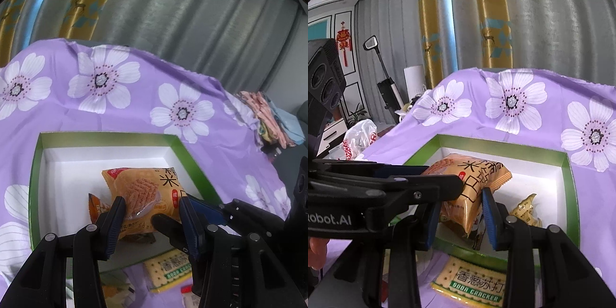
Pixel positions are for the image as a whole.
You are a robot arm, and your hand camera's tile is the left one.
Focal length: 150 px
Which is closer: point <115, 90>, the green box at pixel <111, 135>? The green box at pixel <111, 135>
Between point <246, 209> and the purple flowered cloth at pixel <82, 113>, what's closest to the camera? Point <246, 209>
Guess how far point <182, 179> is from the lens. Report lengths in cm. 30.0 centimetres
Who's farther from the camera here, point <164, 118> or point <256, 130>? Point <256, 130>
Which sits further from the lens, point <150, 35> or point <133, 88>? Point <150, 35>
How distant is the green box at pixel <111, 135> from the purple flowered cloth at pixel <82, 113> in cm? 18.9 centimetres
